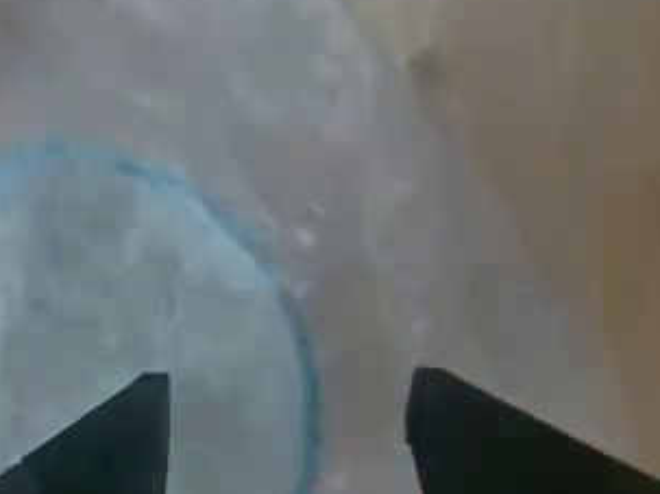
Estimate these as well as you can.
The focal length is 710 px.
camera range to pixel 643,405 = 23.8 centimetres.
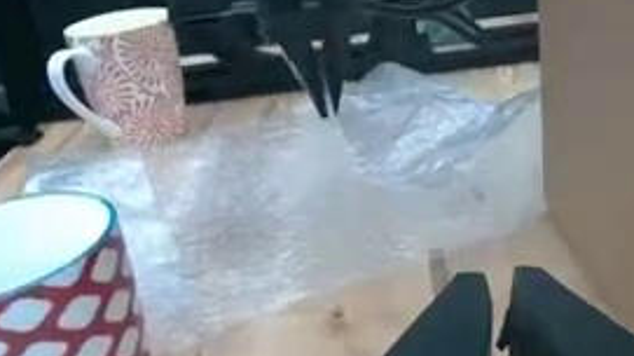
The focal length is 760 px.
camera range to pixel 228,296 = 44.4 centimetres.
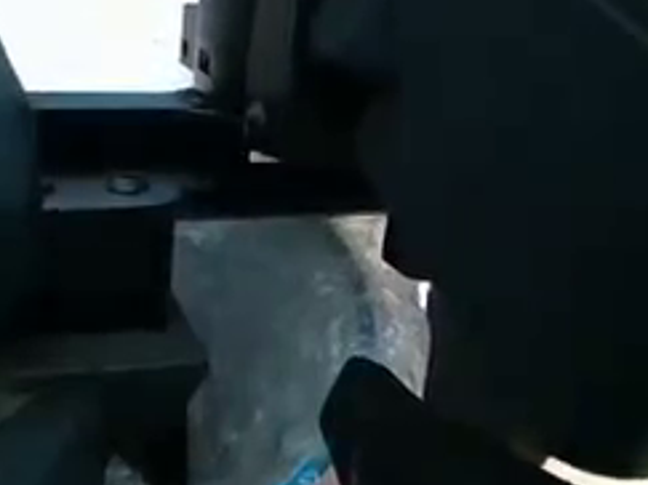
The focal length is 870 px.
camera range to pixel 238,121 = 13.1 centimetres.
